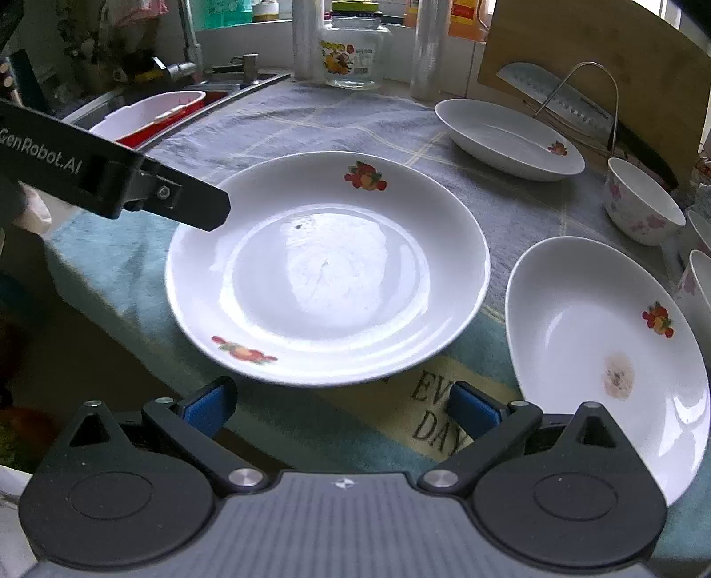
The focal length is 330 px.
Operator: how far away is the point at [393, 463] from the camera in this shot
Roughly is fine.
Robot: 14 centimeters
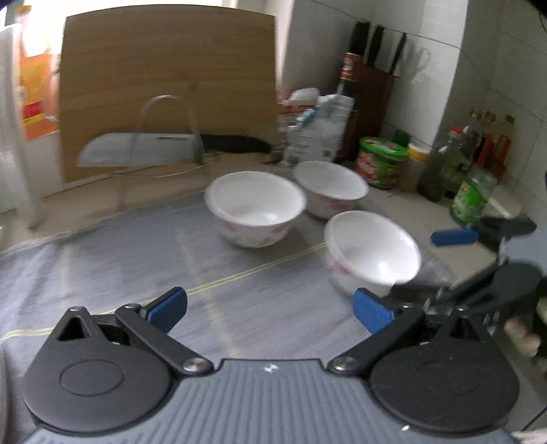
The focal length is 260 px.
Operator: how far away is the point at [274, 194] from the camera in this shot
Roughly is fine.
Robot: 33 centimeters
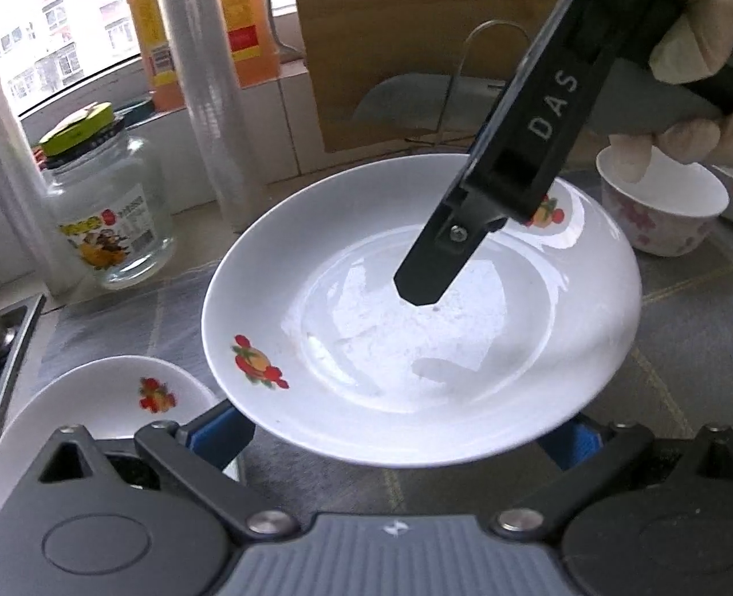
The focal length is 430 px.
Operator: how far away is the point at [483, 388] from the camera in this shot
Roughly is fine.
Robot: 15 centimeters
